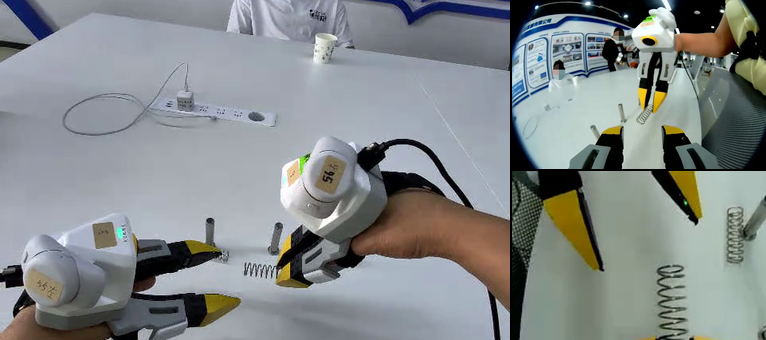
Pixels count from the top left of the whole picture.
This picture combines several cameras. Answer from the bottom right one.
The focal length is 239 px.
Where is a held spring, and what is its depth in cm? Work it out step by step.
Pixel: (671, 303)
Edges: (656, 312), (686, 311)
Span in pixels = sqrt((686 - 656)**2 + (312 - 311)**2) = 30 px
True span ~ 2.4 cm
Depth = focal length * true span / span in pixels = 239 * 2.4 / 30 = 19.1 cm
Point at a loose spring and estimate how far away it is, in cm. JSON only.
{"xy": [736, 233], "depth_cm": 21.8}
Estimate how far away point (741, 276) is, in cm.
20.1
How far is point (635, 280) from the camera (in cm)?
19.6
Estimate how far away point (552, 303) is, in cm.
18.2
